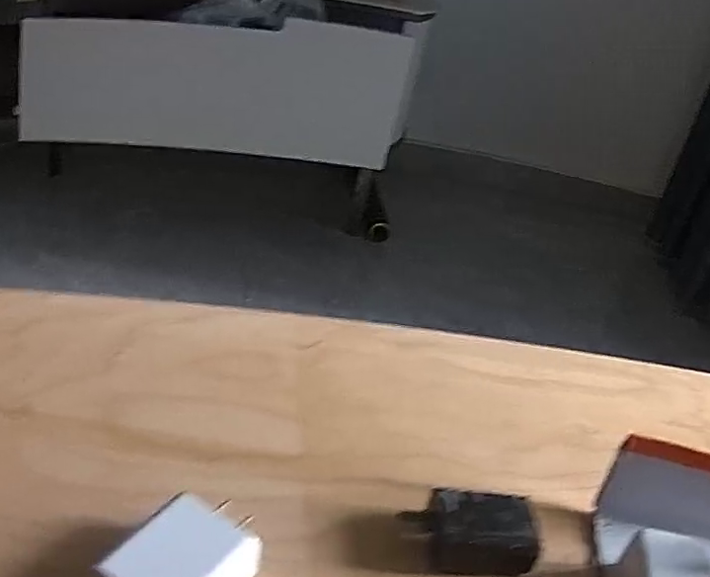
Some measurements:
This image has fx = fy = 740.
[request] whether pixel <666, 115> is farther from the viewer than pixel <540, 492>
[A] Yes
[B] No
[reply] A
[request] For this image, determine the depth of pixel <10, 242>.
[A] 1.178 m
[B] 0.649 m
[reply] A
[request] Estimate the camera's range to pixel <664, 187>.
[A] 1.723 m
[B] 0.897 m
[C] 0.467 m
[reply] A
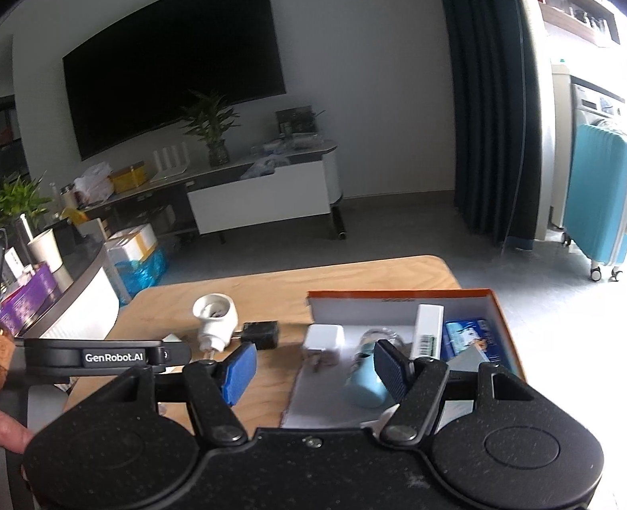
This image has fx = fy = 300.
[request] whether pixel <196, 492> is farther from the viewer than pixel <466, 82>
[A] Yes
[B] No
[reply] B
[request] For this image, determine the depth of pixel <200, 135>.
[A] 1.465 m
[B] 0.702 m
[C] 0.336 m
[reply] A
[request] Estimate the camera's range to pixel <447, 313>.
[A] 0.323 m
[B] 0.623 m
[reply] A
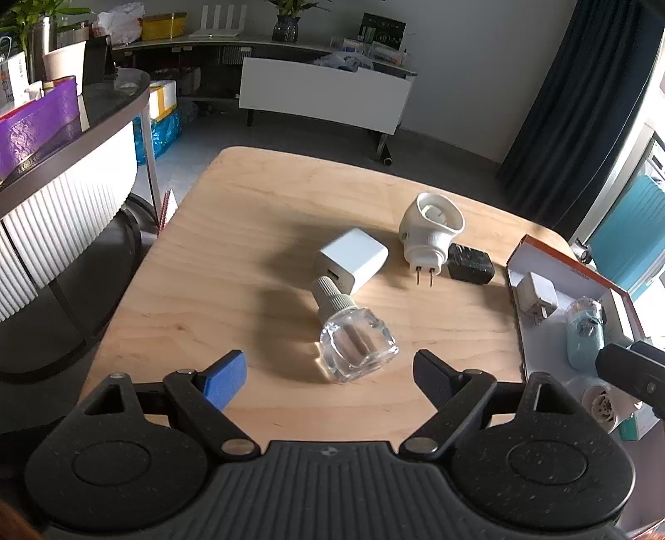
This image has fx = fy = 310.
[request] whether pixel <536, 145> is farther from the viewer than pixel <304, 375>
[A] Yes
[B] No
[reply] A
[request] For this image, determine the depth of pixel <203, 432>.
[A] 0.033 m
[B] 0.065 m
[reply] B
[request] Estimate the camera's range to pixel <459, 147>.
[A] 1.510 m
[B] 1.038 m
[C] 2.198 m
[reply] A
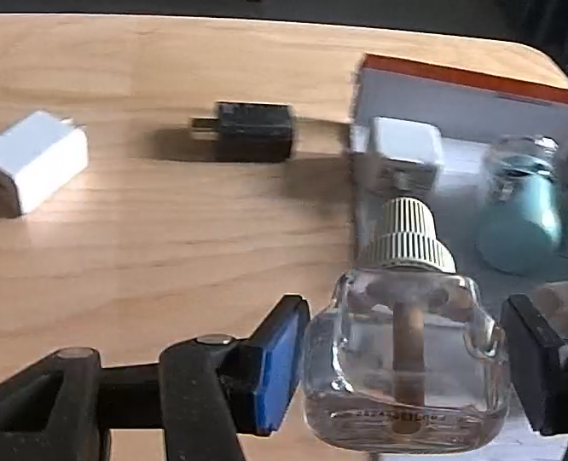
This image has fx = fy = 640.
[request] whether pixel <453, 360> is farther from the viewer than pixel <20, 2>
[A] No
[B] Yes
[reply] A
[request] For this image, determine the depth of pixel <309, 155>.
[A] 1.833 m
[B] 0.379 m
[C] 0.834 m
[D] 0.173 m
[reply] B
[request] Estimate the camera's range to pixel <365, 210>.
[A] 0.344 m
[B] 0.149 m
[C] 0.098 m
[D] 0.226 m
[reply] A
